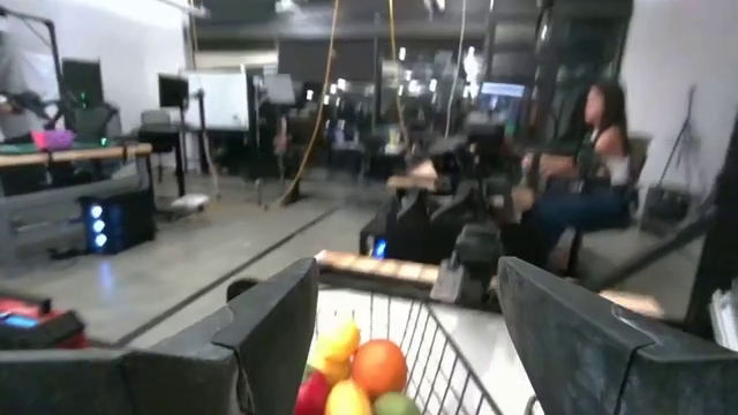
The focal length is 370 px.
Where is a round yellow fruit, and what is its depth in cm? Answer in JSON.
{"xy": [339, 341], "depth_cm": 46.1}
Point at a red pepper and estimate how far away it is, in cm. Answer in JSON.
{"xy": [314, 391], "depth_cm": 42.0}
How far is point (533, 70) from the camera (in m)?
4.130
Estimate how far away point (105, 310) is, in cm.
227.6
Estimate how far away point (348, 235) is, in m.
3.903
